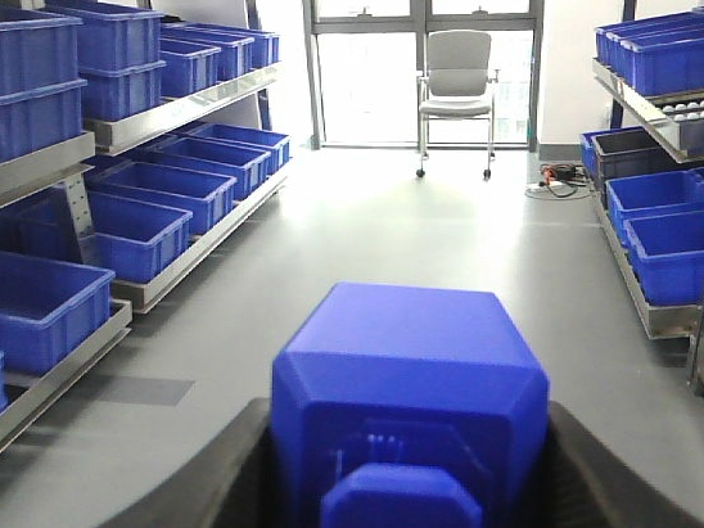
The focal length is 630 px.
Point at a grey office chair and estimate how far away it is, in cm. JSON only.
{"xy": [456, 77], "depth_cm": 429.5}
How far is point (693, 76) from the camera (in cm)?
204.4
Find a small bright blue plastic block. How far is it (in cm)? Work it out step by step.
Position in the image: (402, 366)
Edges: (268, 443), (541, 462)
Size in pixels = sqrt((541 - 268)^2 + (462 - 443)^2) = 274 px
Real size: about 4.3 cm
Depth = focal length * real size / size in pixels = 630 * 4.3 / 274 = 9.9 cm
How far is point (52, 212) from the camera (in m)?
2.185
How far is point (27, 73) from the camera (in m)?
1.511
